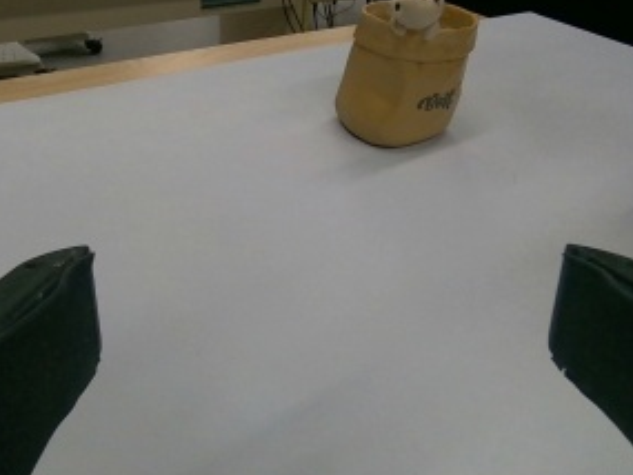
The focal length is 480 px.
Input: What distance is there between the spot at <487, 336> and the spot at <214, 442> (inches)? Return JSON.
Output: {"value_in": 4.9}
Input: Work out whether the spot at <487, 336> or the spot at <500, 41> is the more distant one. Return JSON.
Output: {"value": "spot at <500, 41>"}
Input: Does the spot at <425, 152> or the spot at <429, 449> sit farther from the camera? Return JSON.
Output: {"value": "spot at <425, 152>"}
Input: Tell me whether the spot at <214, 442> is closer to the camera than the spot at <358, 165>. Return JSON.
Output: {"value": true}
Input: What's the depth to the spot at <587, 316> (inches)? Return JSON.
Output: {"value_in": 3.1}
